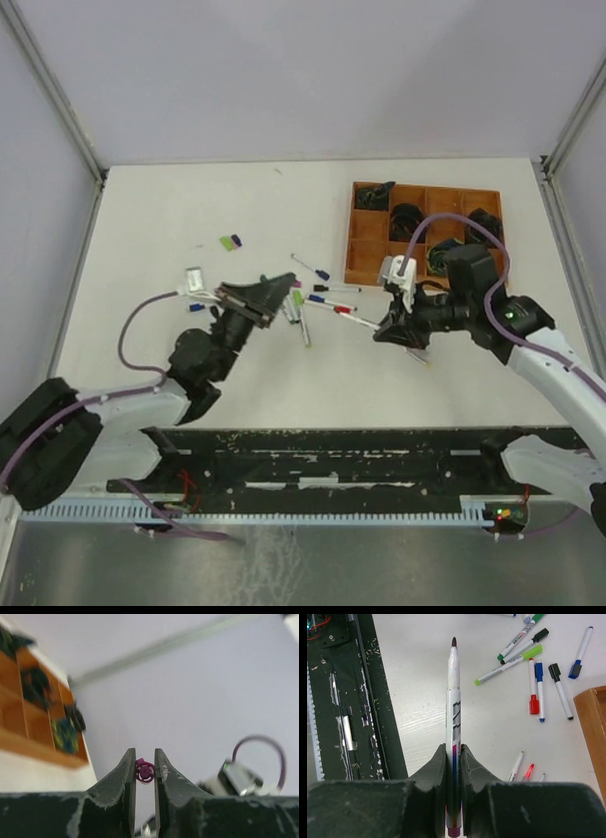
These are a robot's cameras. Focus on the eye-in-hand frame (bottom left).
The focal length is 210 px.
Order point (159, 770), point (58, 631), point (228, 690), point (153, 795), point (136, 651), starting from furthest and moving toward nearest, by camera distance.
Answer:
point (136, 651) > point (228, 690) > point (153, 795) > point (58, 631) > point (159, 770)

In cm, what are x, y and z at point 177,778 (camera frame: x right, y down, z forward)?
(1.2, 2.3, 9.2)

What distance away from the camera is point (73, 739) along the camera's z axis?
537mm

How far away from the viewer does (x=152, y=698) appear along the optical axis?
0.857 m

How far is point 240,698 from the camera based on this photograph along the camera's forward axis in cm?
81.3

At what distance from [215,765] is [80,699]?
0.601 metres

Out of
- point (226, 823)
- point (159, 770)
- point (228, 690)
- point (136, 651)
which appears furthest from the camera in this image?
point (136, 651)

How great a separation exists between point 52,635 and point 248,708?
0.727m

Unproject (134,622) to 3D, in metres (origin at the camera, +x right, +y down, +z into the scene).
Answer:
(-0.051, -0.361, 0.735)

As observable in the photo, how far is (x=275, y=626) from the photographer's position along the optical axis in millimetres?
862

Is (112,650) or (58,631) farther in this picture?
(112,650)

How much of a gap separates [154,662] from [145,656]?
0.152ft

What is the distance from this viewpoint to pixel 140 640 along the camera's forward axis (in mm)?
834

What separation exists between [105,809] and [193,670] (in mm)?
873

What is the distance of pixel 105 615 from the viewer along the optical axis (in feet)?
2.172

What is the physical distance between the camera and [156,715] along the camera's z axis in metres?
0.840

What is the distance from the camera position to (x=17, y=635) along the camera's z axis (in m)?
0.424

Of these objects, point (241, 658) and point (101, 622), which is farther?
point (241, 658)

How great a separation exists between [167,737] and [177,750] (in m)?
0.064

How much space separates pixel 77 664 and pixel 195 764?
1.938ft

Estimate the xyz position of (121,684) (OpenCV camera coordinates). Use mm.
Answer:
(-116, -174, 889)

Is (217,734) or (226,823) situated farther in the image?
(217,734)

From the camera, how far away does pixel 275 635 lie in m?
0.853
